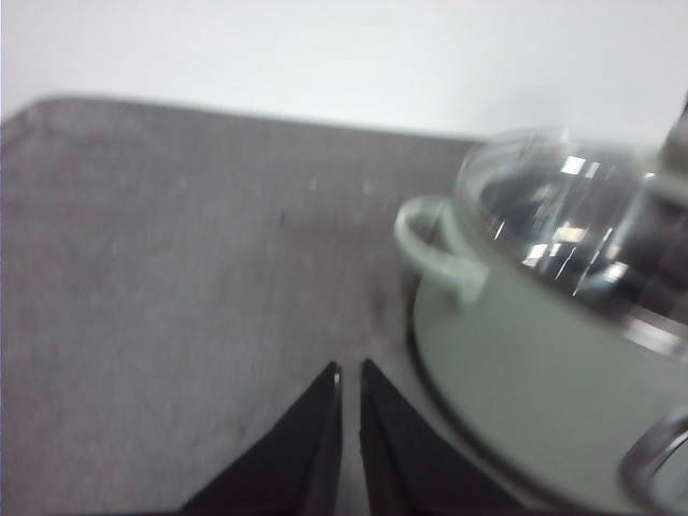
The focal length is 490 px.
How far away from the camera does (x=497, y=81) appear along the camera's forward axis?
0.72 meters

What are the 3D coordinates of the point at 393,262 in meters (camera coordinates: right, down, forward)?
(0.034, 0.005, 0.456)

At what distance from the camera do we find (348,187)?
568mm

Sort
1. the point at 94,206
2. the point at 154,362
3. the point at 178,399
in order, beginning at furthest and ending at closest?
the point at 94,206 → the point at 154,362 → the point at 178,399

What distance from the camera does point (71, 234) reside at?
0.42 m

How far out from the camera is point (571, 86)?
735 millimetres

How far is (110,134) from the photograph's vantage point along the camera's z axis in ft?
1.96

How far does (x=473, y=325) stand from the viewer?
257 millimetres

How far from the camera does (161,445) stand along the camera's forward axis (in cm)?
27.9

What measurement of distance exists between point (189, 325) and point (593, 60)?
0.68 m

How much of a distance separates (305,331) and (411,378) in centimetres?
8.6

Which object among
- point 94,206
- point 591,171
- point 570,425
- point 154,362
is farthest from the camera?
point 94,206

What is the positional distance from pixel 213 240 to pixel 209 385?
0.547 ft

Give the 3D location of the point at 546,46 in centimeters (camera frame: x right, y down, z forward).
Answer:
(26.8, -30.0, 69.9)

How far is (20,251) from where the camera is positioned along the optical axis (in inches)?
15.65

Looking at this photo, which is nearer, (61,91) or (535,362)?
(535,362)

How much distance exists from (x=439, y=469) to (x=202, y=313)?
1.039 ft

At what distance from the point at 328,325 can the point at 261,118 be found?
43.8 centimetres

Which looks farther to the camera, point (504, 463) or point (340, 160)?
point (340, 160)

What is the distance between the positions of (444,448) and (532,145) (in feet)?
1.00

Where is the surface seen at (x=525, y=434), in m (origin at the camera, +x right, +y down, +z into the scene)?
(0.084, 0.089, 0.246)

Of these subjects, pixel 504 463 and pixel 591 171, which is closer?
pixel 504 463

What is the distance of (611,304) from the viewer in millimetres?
205
